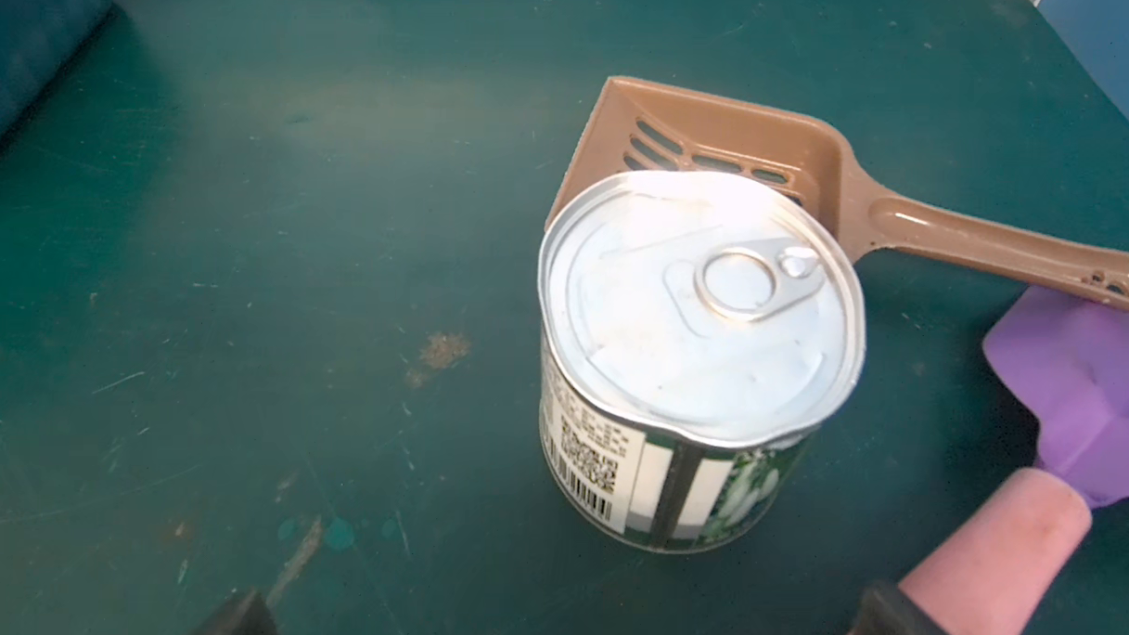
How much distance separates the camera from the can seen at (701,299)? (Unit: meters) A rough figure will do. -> Maybe 0.15 m.
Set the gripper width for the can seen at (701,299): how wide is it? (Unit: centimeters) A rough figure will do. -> 7 cm wide.
